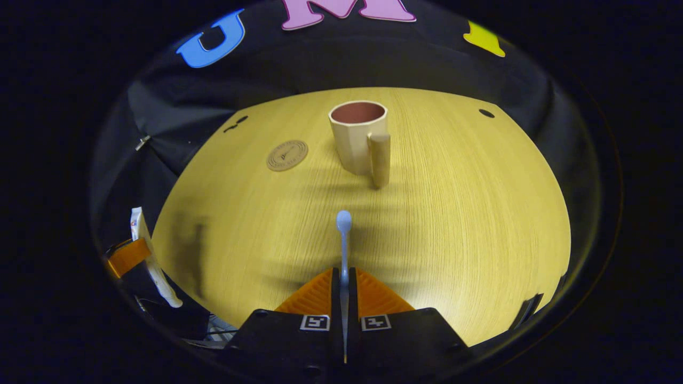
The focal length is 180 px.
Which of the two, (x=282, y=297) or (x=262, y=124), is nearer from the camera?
(x=282, y=297)

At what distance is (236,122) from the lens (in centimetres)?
51.5

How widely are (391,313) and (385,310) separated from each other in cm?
1.3

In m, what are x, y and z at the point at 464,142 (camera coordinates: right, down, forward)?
(0.244, -0.123, 0.263)

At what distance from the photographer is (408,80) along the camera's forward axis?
38.6 cm

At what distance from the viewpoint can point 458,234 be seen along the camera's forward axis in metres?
0.18

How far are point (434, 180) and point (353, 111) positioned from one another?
6.56 inches

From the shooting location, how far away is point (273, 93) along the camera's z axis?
51.0 centimetres

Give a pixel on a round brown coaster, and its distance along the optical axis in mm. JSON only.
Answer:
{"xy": [287, 155], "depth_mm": 324}

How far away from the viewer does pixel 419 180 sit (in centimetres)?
23.7

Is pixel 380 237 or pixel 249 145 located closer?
pixel 380 237

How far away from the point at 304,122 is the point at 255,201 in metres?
0.26

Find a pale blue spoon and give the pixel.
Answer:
[343, 234]

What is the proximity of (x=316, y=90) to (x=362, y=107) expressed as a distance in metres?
0.42

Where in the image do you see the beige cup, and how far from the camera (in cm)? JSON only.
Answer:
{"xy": [358, 136], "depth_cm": 19.5}

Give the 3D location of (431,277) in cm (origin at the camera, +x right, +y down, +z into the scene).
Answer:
(10.4, 10.7, 16.0)

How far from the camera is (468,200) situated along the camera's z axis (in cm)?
20.1

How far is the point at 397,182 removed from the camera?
242 millimetres

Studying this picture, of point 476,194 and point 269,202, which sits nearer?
point 476,194

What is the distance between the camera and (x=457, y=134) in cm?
27.8
